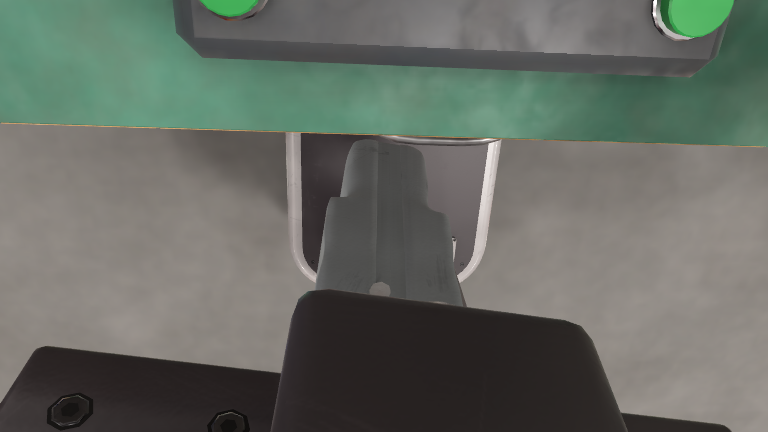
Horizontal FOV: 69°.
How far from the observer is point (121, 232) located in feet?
4.42

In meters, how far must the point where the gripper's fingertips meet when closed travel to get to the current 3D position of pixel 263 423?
0.10

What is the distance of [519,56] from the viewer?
1.188ft

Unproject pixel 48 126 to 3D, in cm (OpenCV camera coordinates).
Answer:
(-73.5, -19.6, 122.4)

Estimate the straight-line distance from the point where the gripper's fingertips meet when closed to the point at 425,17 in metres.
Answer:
0.22

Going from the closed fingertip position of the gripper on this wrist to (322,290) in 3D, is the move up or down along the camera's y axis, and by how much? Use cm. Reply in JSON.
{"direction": "down", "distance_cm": 1.6}

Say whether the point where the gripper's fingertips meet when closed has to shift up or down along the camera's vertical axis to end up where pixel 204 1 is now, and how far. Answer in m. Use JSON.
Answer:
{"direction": "up", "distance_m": 0.114}

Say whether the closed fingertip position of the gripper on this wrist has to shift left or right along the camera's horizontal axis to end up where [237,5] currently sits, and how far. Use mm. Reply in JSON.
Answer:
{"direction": "left", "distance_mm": 83}

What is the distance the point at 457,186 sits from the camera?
3.515 ft

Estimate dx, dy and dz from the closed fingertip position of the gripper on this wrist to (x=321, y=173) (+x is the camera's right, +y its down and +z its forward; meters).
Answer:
(-0.116, -0.071, 0.886)

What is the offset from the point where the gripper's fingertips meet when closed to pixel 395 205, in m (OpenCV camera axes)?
(0.004, 0.006, -0.032)

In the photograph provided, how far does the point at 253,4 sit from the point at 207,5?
0.085 feet

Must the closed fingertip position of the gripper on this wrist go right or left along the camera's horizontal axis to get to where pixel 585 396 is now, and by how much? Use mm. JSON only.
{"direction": "right", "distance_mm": 20}

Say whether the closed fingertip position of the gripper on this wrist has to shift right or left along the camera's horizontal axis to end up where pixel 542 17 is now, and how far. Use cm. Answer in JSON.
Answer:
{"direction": "right", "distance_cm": 10.0}

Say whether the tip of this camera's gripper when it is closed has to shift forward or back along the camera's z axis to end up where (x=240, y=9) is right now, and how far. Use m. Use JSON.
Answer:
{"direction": "forward", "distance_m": 0.164}

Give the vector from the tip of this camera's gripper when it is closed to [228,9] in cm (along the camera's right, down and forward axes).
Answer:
(-8.8, -11.0, 16.4)

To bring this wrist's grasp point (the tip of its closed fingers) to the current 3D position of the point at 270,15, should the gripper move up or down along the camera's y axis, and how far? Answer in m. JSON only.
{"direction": "up", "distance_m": 0.113}

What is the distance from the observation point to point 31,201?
1.30 meters
